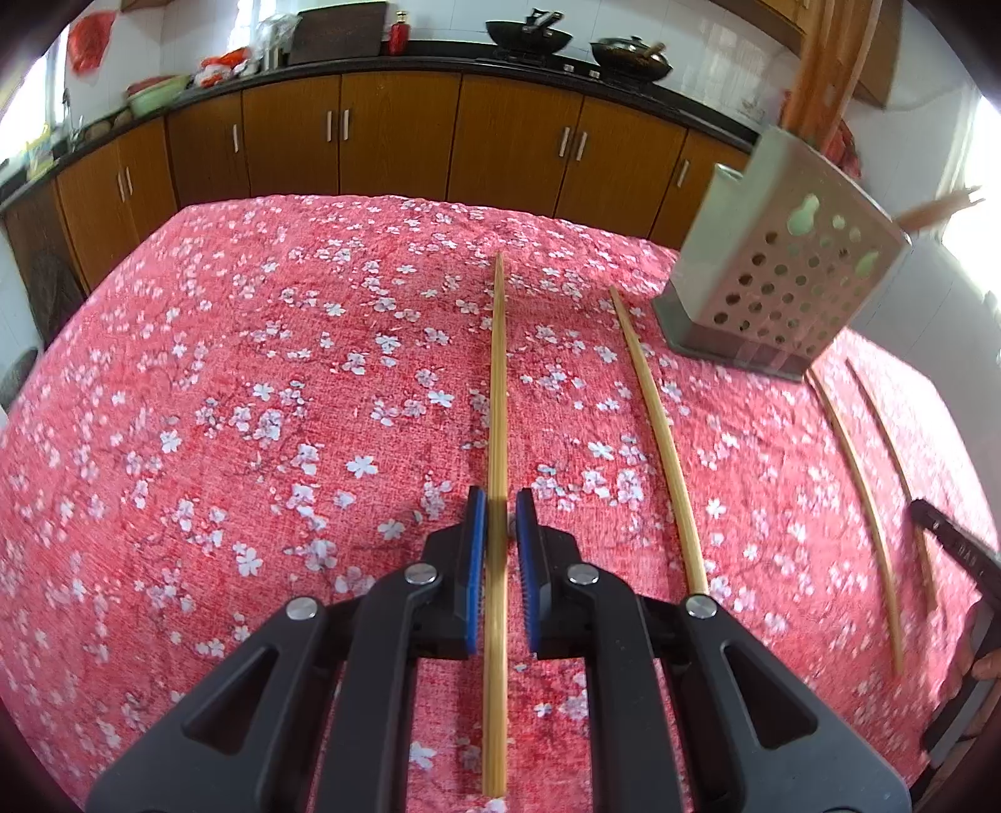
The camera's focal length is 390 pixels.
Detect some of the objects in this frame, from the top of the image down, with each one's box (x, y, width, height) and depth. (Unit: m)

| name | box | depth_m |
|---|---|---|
| wooden cabinet | [340, 72, 120, 128] | 0.944 |
| wooden cabinet | [448, 76, 134, 140] | 1.019 |
| wooden cabinet | [242, 76, 99, 120] | 0.867 |
| wooden cabinet | [556, 98, 130, 139] | 1.046 |
| wooden cabinet | [650, 131, 99, 118] | 1.055 |

